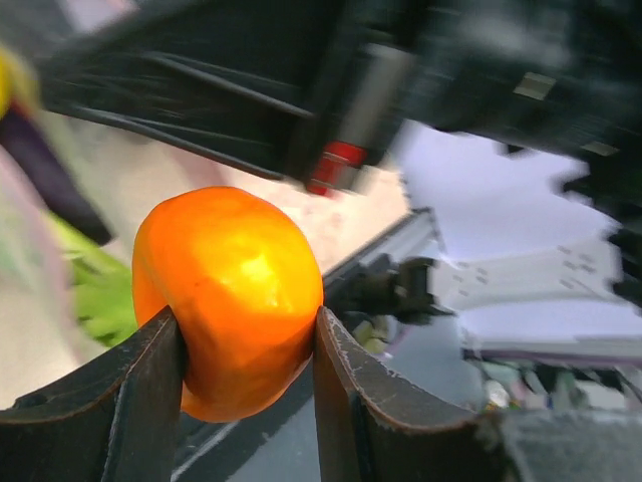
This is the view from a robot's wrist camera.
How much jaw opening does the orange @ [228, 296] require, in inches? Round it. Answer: 2in
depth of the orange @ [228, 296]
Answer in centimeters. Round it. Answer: 12cm
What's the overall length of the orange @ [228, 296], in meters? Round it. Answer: 0.07m
